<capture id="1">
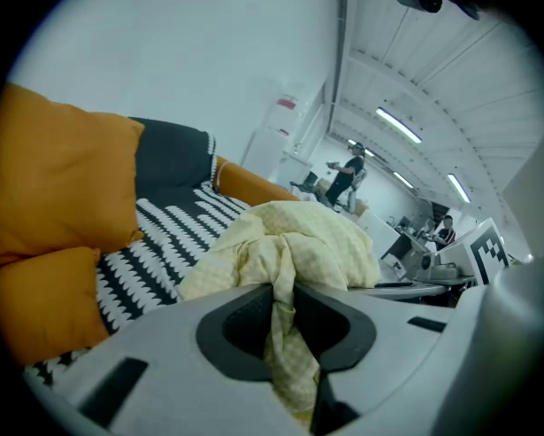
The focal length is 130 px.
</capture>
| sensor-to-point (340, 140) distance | 4401 mm |
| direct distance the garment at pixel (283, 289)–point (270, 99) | 1256 mm |
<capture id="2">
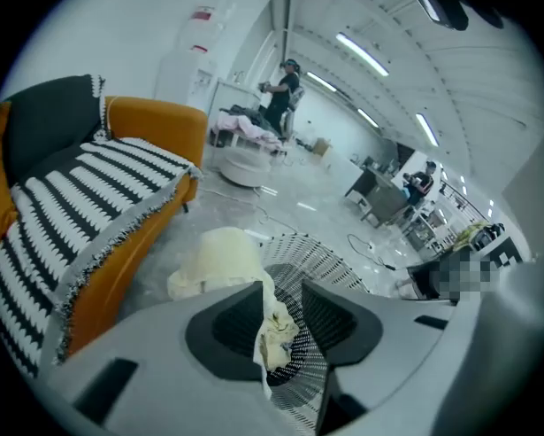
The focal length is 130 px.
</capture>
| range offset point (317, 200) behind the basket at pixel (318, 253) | 1176 mm |
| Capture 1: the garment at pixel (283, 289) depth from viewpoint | 92 mm |
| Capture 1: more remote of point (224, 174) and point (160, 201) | point (224, 174) |
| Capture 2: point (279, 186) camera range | 1370 mm |
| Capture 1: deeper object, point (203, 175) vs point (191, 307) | point (203, 175) |
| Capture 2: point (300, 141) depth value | 4551 mm |
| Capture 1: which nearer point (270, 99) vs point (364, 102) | point (270, 99) |
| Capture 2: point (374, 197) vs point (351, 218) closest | point (351, 218) |
